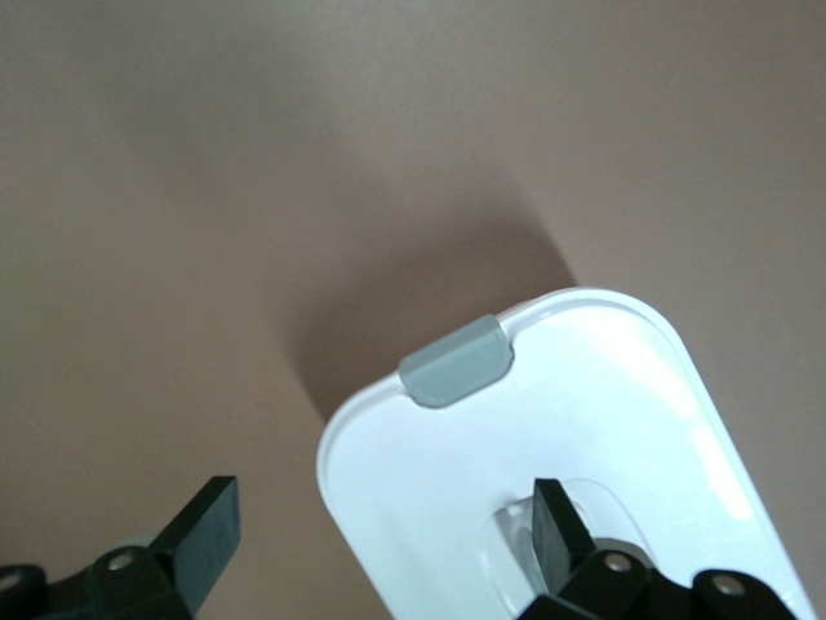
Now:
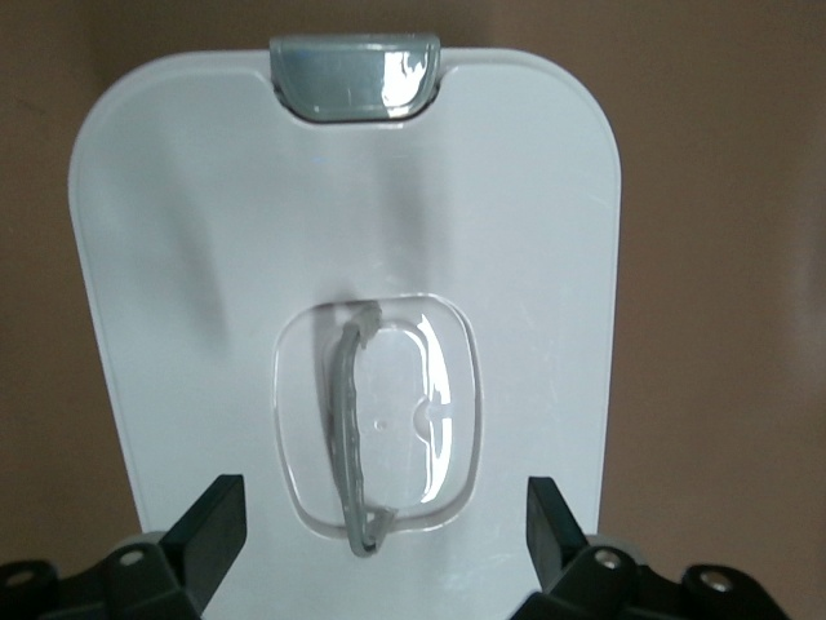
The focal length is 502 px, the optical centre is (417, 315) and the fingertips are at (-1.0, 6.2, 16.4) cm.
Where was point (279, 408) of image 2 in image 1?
[494, 580]
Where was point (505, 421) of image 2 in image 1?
[671, 543]
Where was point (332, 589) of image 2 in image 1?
out of view
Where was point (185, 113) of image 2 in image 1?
[368, 435]
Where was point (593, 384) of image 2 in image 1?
[734, 493]
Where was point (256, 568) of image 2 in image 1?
out of view
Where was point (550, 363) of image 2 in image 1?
[687, 490]
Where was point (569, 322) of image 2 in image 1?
[688, 456]
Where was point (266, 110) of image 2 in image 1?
[412, 413]
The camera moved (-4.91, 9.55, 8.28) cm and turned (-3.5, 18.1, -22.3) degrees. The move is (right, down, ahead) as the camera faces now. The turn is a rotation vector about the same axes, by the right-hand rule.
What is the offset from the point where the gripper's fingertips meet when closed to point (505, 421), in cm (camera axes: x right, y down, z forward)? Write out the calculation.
In image 1: (671, 543)
Lens distortion: small
Without the rotation = (671, 543) rotated by (3.5, -18.1, 22.3) degrees = (408, 535)
Shift in y = 535 - 421 = 114 px
Pixels from centre = 535 - 315 = 220 px
Depth = (focal length × move down - pixels from centre × move ahead) / shift = (502 × 9.55 - 220 × 8.28) / 114 = (4794.1 - 1821.6) / 114 = 2972.5 / 114 = 26.1 cm
Right of the camera = (x - centre x) × depth / focal length = (505 - 417) × 26.1 / 502 = 4.6 cm
Down from the camera = (y - centre y) × depth / focal length = (421 - 315) × 26.1 / 502 = 5.5 cm
Offset = (right, down, depth) - fingertips = (4.6, 5.5, 26.1) - (-1.0, 6.2, 16.4) = (5.6, -0.7, 9.7) cm
Between the fingers? no
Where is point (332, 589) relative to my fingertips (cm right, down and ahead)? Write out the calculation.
In image 1: out of view, so can't triangulate
Estimated depth ≈ 27.0 cm
Right of the camera ≈ -4.6 cm
Down from the camera ≈ 14.9 cm
Offset = (right, down, depth) - fingertips = (-4.6, 14.9, 27.0) - (-1.0, 6.2, 16.4) = (-3.6, 8.7, 10.6) cm
Between the fingers? no
